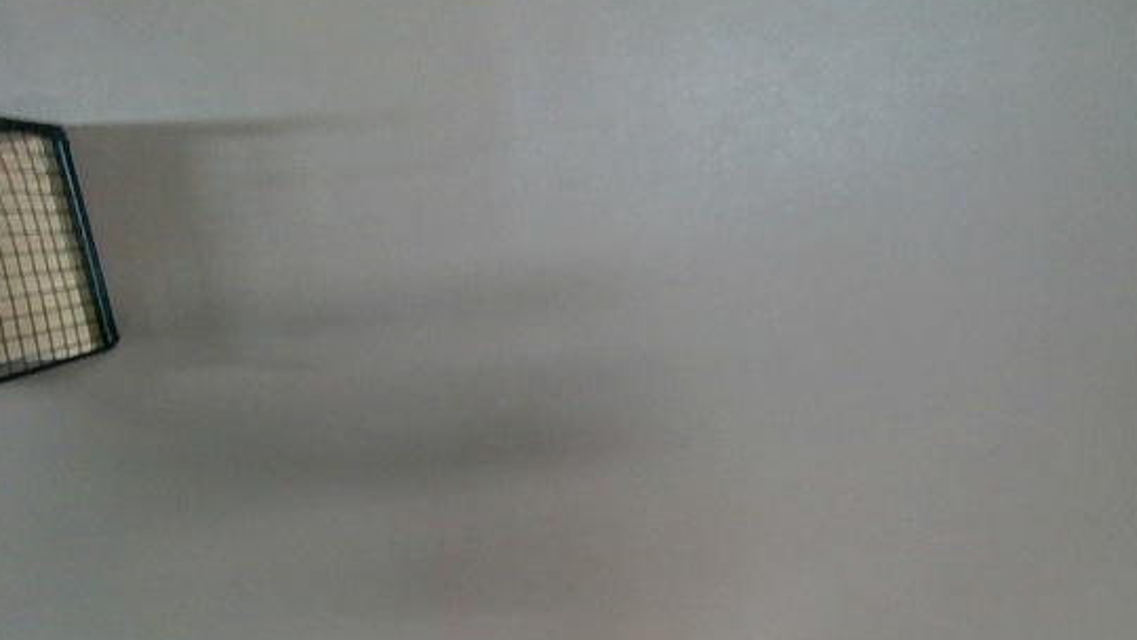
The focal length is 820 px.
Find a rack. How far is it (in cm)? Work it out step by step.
Pixel: (34, 247)
Opposite edges: (53, 125), (53, 365)
Size in the image = 365 - 125 = 240 px
Physical size ≈ 17.0 cm
Distance = focal length · physical size / size in the image = 820 · 17.0 / 240 = 58.1 cm
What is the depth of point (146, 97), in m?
0.56
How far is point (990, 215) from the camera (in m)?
0.60
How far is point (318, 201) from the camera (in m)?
0.58
